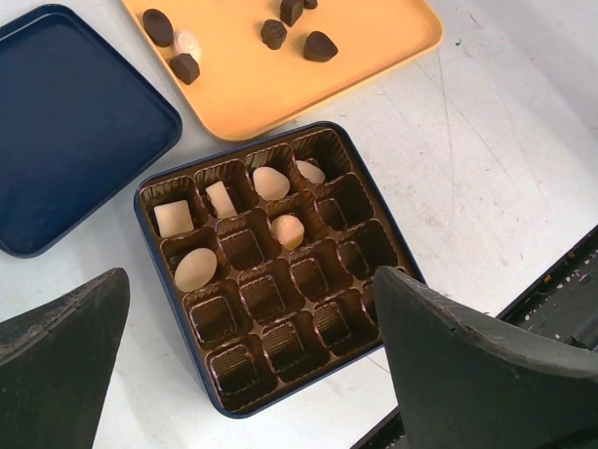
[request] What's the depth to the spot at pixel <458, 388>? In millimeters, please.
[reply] 91 millimeters
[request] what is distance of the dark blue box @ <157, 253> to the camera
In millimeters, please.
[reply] 291 millimeters
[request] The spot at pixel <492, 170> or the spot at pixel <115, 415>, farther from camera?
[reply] the spot at pixel <492, 170>
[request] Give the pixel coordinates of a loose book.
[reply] The camera can't see the loose book from here.
